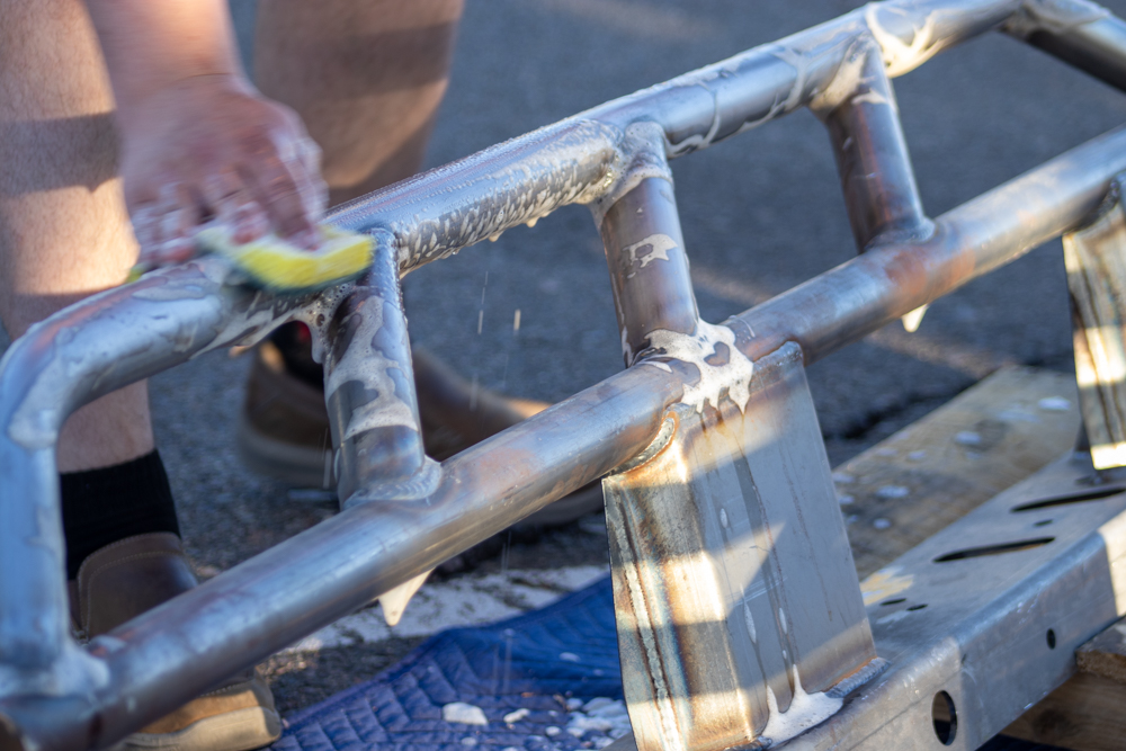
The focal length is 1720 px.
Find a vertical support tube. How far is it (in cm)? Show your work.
Pixel: (373, 389)
Edge pixels: (377, 235), (377, 497)
Apparent span = 497 - 235 = 262 px
True span ≈ 13.7 cm
Depth = focal length * true span / apparent span = 1720 * 13.7 / 262 = 89.9 cm
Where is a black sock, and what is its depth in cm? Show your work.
Pixel: (115, 506)
Edge pixels: (63, 533), (167, 479)
Apparent span = sqrt((167 - 63)^2 + (533 - 479)^2) = 117 px
True span ≈ 8.2 cm
Depth = focal length * true span / apparent span = 1720 * 8.2 / 117 = 120.5 cm
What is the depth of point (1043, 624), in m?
1.12
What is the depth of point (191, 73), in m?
0.91
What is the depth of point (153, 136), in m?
0.90
